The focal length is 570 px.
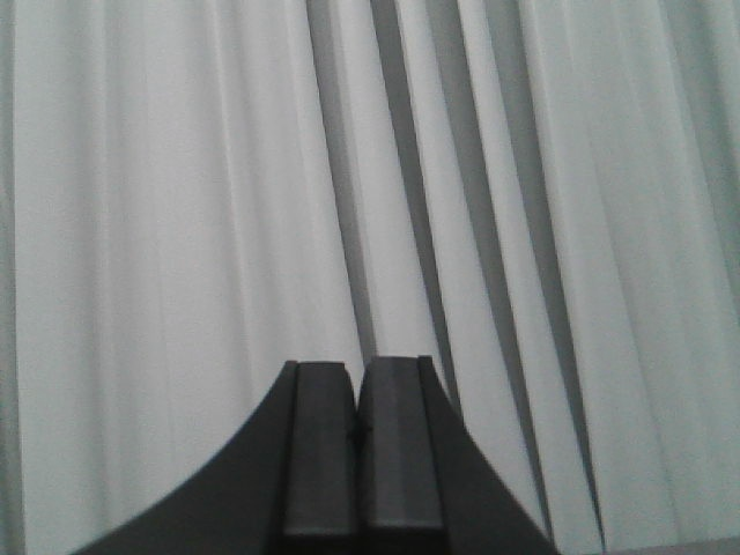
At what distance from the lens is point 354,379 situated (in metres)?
0.776

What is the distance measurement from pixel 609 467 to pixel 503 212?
33.7 cm

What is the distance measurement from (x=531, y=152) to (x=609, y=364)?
290 millimetres

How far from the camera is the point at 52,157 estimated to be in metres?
0.803

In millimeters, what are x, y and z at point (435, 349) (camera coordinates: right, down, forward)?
(102, 121, 736)

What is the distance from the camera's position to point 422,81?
2.531 ft

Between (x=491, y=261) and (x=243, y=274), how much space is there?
1.103 feet

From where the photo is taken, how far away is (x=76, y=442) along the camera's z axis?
2.510 ft

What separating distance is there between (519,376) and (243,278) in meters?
0.387

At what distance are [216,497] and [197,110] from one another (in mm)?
813

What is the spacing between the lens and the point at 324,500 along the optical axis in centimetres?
7.5

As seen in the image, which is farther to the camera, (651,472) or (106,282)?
(106,282)

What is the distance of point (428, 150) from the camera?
75.6 centimetres

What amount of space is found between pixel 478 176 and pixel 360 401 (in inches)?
27.63

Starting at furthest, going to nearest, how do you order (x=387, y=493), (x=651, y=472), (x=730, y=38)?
(x=730, y=38) → (x=651, y=472) → (x=387, y=493)

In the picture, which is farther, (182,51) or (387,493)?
(182,51)

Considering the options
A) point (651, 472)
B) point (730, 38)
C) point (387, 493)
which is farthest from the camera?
point (730, 38)

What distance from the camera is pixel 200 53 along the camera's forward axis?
832 mm

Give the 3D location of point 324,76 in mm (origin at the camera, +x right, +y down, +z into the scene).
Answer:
(-45, -255, 820)

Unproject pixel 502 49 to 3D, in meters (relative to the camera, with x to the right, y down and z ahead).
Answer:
(0.202, -0.284, 0.793)

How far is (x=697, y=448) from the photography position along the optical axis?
72.1 centimetres

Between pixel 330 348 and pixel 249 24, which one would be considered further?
pixel 249 24

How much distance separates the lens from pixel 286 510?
0.240ft
